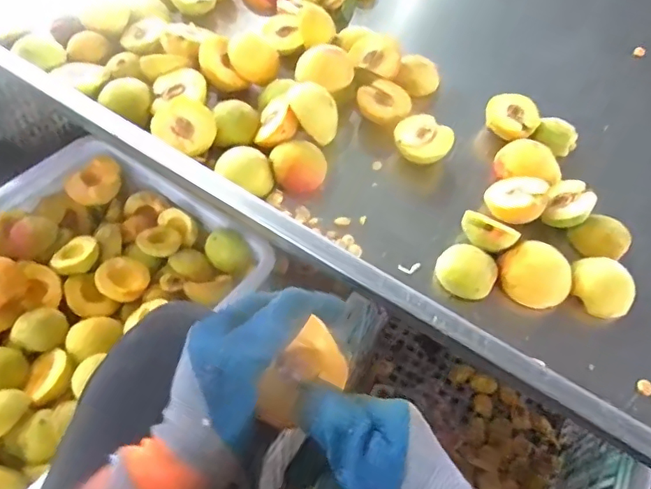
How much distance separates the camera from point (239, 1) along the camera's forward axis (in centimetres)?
73.4

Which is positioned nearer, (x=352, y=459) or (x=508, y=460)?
(x=352, y=459)

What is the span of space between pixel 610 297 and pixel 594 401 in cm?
12.8

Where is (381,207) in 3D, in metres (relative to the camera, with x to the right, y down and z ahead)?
(0.057, -0.038, 0.545)

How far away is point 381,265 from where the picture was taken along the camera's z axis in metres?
0.503

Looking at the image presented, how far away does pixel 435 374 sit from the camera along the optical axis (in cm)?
88.0

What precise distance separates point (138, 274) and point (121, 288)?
0.032 m

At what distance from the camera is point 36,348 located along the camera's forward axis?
1.979 ft

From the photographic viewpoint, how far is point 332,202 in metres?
0.542

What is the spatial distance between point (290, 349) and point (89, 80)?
0.430 meters

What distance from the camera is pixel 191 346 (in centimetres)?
31.7

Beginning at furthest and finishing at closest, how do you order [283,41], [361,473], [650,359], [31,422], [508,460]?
1. [508,460]
2. [283,41]
3. [31,422]
4. [650,359]
5. [361,473]

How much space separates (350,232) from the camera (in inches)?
20.61

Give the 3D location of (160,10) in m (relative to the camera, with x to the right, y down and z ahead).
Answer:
(-0.206, -0.292, 0.665)

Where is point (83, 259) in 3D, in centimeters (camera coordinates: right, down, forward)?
(-29.5, 1.8, 65.0)

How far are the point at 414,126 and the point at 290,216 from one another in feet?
0.559

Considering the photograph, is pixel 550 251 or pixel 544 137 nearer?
pixel 550 251

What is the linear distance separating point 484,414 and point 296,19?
0.646 m

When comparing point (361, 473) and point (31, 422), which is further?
point (31, 422)

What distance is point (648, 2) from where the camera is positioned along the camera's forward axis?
821 mm

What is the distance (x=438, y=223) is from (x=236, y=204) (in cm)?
20.2

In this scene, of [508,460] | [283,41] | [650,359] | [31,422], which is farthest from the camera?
[508,460]

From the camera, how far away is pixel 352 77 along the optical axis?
0.599 metres
